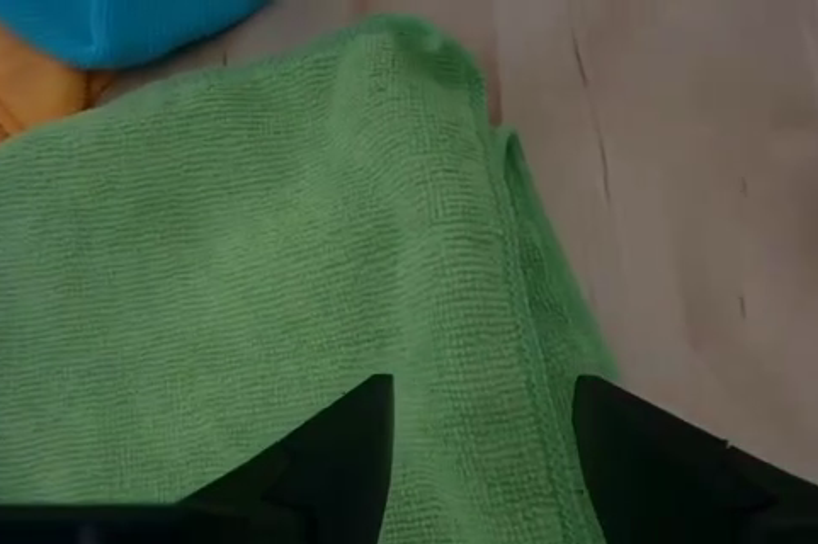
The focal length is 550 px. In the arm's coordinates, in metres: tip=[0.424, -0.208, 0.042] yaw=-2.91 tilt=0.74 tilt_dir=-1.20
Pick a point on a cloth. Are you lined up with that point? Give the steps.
Cloth: at (94, 33)
Spot straight below the gripper: (500, 429)
Error right in the picture: about -0.131 m
Error up in the picture: about 0.132 m
Picture right, in the arm's axes = (cos(yaw), sin(yaw)) = (cos(-2.91), sin(-2.91)) = (-0.973, -0.230)
Picture up, in the arm's axes = (-sin(yaw), cos(yaw)) = (0.230, -0.973)
Move = error right * picture right + error up * picture up = -0.131 * (-0.973, -0.230) + 0.132 * (0.230, -0.973) = (0.158, -0.098) m
New position = tip + move = (0.424, -0.208) + (0.158, -0.098) = (0.582, -0.306) m
Distance to move = sqrt(0.158^2 + (-0.098)^2) = 0.186 m
Lined up (within 0.02 m)? 0.186 >= 0.02, so no
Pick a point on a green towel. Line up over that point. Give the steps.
Green towel: at (261, 237)
Spot straight below the gripper: (500, 429)
Error right in the picture: about -0.073 m
Error up in the picture: about 0.062 m
Picture right, in the arm's axes = (cos(yaw), sin(yaw)) = (cos(-2.91), sin(-2.91)) = (-0.973, -0.230)
Picture up, in the arm's axes = (-sin(yaw), cos(yaw)) = (0.230, -0.973)
Move = error right * picture right + error up * picture up = -0.073 * (-0.973, -0.230) + 0.062 * (0.230, -0.973) = (0.085, -0.044) m
New position = tip + move = (0.424, -0.208) + (0.085, -0.044) = (0.509, -0.252) m
Distance to move = sqrt(0.085^2 + (-0.044)^2) = 0.096 m
Lined up to begin with (within 0.02 m)? 0.096 >= 0.02, so no
